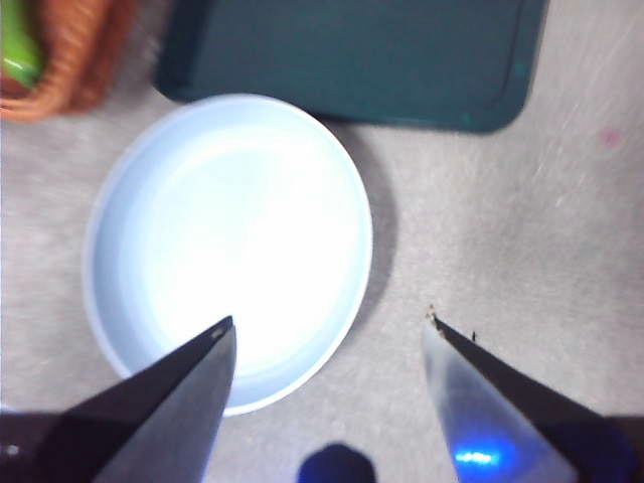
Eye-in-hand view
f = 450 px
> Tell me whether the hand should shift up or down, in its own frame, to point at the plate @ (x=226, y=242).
down
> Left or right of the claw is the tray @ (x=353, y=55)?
right
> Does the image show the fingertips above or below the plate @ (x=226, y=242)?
below
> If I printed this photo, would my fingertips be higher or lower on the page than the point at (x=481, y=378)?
higher
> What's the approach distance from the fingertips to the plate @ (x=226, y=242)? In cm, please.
17.4 cm
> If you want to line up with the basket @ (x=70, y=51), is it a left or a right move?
left
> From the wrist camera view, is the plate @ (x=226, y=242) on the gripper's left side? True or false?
true
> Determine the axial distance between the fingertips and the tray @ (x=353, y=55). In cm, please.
21.0 cm
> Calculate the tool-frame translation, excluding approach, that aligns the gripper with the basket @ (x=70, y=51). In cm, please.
left 16.6 cm, then up 8.0 cm
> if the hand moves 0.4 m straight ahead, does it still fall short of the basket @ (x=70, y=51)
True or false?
false
